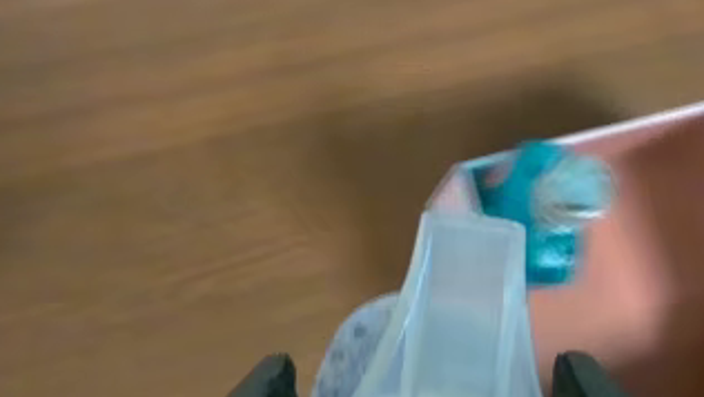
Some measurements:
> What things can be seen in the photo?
A wooden surface, a pinkish container, a teal and clear object, a translucent whitish object, a grey speckled object and dark gripper tips
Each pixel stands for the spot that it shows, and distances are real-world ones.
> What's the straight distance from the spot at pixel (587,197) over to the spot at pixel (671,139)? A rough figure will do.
around 22 centimeters
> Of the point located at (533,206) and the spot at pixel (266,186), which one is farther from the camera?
the spot at pixel (266,186)
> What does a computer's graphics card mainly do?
A graphics card mainly produces the images shown on the screen.
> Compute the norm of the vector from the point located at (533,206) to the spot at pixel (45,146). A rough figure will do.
around 33 centimeters
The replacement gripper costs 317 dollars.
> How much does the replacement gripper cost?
The replacement gripper costs 317 dollars.
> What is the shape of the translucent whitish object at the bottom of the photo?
Tapered, narrower at the top, with a flat end
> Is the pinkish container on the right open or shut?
Open
